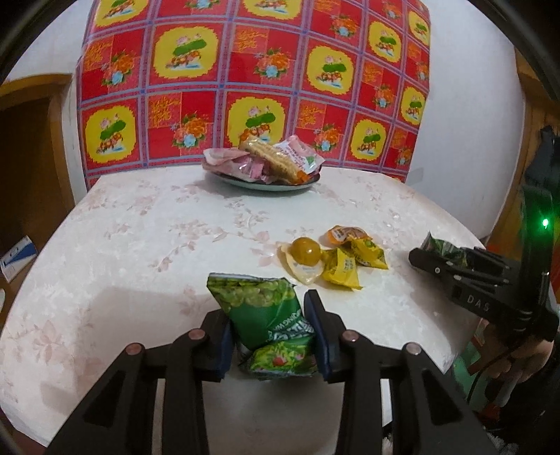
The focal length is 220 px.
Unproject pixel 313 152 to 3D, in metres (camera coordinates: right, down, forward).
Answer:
(0.066, -0.133, 0.309)

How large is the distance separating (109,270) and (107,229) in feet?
0.23

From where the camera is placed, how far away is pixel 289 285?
0.10m

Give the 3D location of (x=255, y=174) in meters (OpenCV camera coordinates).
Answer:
(-0.019, -0.078, 0.251)

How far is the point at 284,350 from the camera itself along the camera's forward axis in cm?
8.0

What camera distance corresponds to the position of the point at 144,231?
186 millimetres

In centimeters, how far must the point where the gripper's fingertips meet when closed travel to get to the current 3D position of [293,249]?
5.0

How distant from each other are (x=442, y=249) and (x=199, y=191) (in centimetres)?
29.8

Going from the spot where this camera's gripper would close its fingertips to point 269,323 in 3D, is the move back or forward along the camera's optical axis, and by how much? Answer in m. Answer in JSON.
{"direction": "back", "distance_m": 0.043}

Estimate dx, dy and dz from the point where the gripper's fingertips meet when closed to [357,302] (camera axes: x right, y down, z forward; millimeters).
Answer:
(65, 13, 15)

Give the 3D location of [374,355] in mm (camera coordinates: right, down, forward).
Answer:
(38, 42, 63)

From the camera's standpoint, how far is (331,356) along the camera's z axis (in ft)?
0.23

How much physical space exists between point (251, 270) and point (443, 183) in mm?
954

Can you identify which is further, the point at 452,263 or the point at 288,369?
the point at 452,263

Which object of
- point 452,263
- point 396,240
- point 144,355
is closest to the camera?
point 144,355

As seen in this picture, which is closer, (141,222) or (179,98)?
(141,222)

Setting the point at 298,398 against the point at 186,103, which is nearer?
the point at 298,398

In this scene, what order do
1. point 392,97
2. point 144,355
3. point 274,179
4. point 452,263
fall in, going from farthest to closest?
point 392,97, point 274,179, point 452,263, point 144,355

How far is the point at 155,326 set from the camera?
0.11 meters

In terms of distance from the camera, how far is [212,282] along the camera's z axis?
0.09 meters

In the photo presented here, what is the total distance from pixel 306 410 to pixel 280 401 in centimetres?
1.5

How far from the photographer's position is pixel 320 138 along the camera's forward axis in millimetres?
436

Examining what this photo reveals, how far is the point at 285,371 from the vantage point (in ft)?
0.26

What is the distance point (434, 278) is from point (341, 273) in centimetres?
12.6

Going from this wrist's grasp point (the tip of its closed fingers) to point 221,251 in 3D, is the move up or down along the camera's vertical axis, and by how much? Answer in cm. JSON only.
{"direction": "up", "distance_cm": 2.4}

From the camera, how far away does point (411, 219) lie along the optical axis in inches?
11.09

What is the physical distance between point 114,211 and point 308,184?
0.26m
